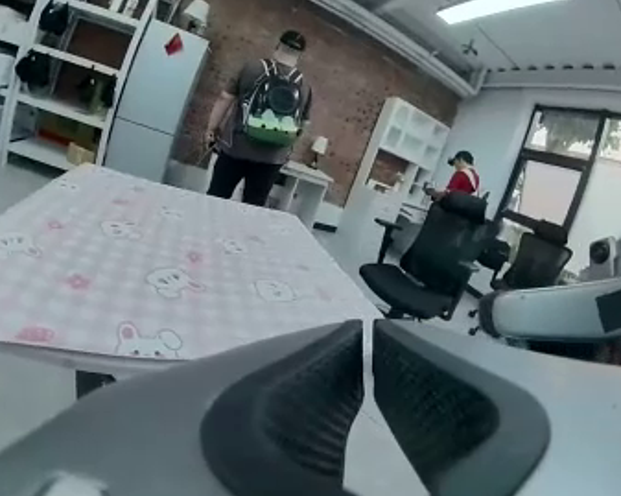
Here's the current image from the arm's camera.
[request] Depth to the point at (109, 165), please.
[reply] 2.17 metres
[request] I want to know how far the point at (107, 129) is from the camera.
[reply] 1.97 metres
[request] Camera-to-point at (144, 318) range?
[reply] 0.36 metres
